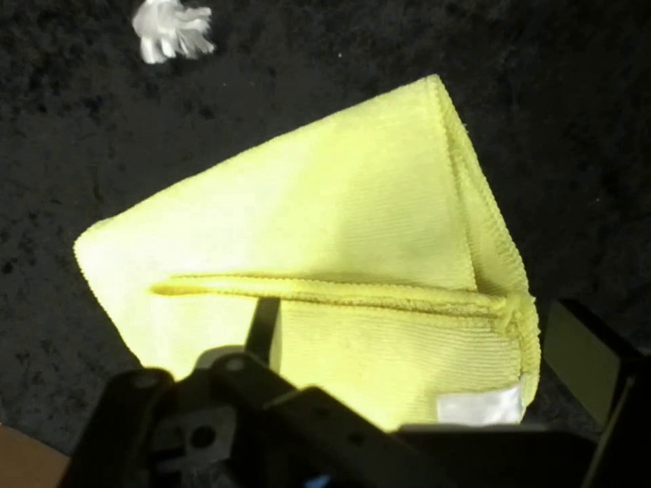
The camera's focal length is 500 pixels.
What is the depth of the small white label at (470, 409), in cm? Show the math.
Actual size ~ 3.5 cm
Endpoints: (436, 414), (521, 403)
Size in the image = sqrt((521 - 436)**2 + (414 - 403)**2) = 86 px
Distance from the camera = focal length * actual size / size in the image = 500 * 3.5 / 86 = 20.3 cm
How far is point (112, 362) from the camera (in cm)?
26.3
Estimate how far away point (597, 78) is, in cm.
18.3
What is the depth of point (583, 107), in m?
0.19
